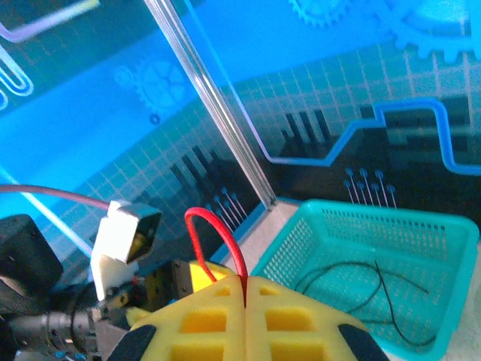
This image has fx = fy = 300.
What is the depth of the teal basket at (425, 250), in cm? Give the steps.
Actual span: about 36.5 cm
Edge pixels: (297, 210), (463, 305)
Span in pixels = sqrt((463 - 297)^2 + (305 - 210)^2) = 191 px
Distance = focal length * actual span / span in pixels = 300 * 36.5 / 191 = 57.3 cm
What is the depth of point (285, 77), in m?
0.642
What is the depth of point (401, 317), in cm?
51.1
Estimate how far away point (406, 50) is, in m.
0.452
